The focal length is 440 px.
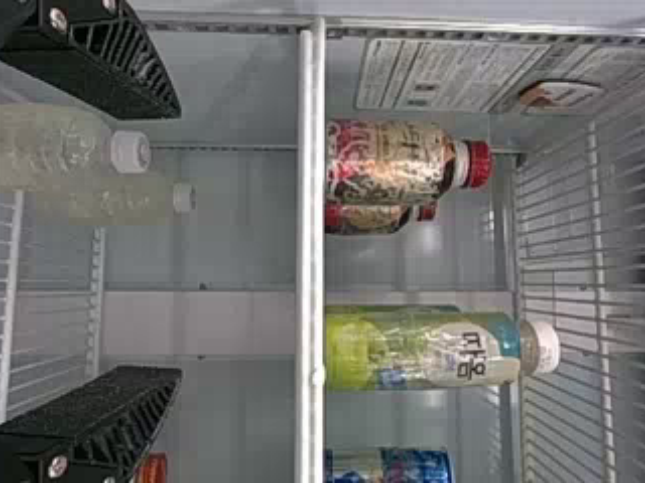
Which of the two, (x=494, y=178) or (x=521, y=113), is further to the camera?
(x=494, y=178)

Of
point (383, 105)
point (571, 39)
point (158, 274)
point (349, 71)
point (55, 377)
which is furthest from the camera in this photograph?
point (158, 274)

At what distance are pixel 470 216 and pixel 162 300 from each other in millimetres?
441

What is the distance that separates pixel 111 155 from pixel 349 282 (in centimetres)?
36.5

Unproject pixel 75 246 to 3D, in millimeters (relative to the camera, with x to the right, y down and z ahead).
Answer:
(-306, 6, 554)

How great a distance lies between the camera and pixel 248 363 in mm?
594

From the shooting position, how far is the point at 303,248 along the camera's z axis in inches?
10.08

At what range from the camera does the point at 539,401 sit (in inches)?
21.92

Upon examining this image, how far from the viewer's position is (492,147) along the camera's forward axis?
0.575 m

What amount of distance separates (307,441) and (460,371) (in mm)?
122

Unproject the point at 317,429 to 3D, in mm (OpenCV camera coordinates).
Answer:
(-3, 107, 248)

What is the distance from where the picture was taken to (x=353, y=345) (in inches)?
11.94

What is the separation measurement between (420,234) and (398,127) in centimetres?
31.6

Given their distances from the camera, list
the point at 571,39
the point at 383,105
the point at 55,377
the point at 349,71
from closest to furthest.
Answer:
the point at 571,39 → the point at 349,71 → the point at 383,105 → the point at 55,377

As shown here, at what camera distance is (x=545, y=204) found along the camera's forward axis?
55.1 centimetres

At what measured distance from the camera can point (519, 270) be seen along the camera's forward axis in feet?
1.912

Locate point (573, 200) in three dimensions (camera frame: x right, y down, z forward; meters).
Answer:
(0.301, -0.050, 0.510)

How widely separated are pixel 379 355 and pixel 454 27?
0.772 feet

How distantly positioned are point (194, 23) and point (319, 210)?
0.167m

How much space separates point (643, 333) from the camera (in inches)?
22.10

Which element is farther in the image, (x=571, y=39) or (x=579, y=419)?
(x=579, y=419)

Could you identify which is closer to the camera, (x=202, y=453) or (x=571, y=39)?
(x=571, y=39)

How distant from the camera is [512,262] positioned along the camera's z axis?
596 millimetres
